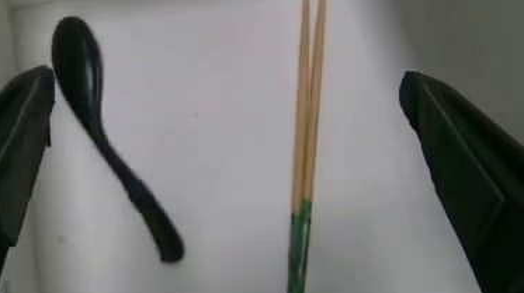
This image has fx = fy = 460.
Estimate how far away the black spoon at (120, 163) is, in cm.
31.5
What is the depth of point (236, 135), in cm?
30.1
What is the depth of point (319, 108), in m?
0.310
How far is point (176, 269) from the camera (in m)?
0.267
